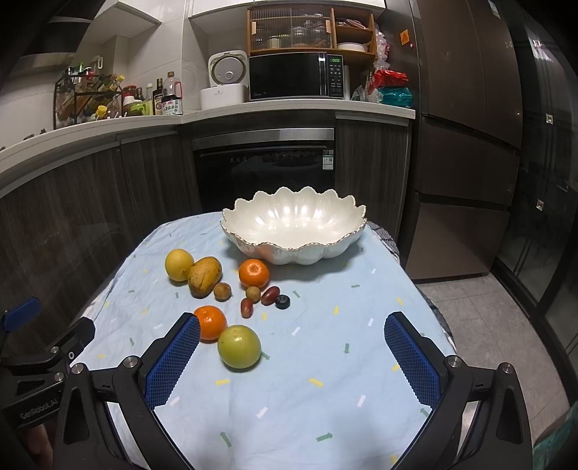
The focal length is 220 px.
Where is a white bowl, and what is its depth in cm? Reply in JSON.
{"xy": [303, 227], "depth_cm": 50.3}
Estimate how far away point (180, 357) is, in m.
0.081
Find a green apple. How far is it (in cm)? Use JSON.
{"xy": [239, 345], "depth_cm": 20.3}
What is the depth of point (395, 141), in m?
0.777
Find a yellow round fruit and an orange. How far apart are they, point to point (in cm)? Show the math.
Yellow round fruit: pixel (179, 260), depth ~ 32.7 cm
Orange: pixel (253, 273), depth ~ 32.0 cm
Gap across the image ~ 12.7 cm
Depth gap = 32.7 - 32.0 = 0.7 cm
Straight-line distance = sqrt(gap across the image**2 + depth gap**2) = sqrt(12.7**2 + 0.7**2) = 12.7 cm
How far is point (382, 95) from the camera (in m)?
0.696
